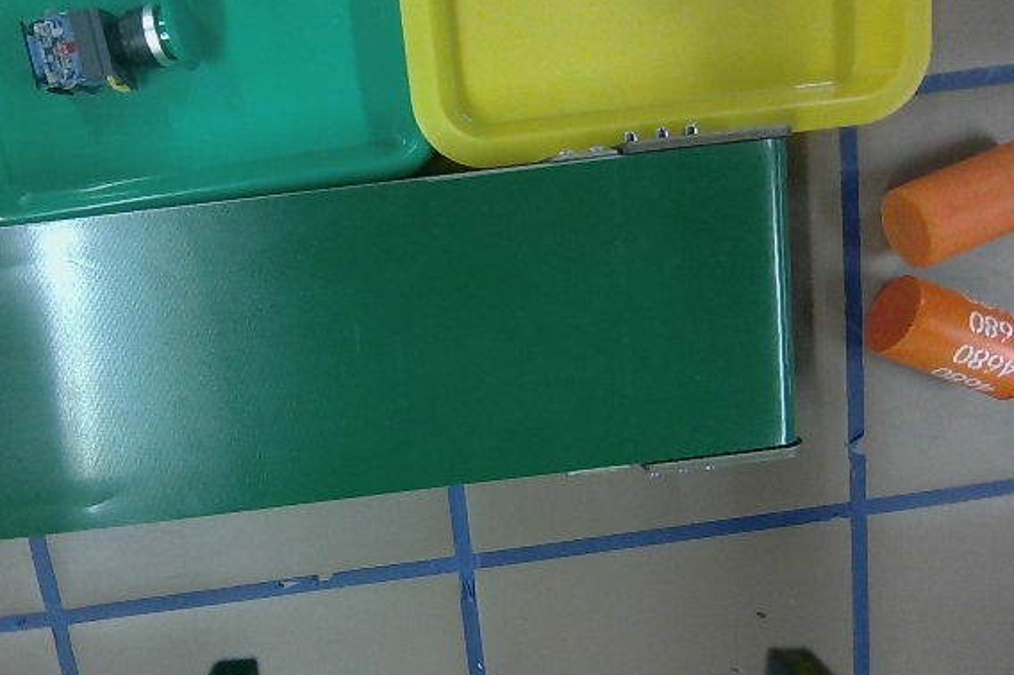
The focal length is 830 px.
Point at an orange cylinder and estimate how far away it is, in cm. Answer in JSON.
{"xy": [932, 329], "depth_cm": 44.2}
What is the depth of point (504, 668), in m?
0.513
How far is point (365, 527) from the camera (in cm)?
49.1
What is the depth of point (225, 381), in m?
0.396
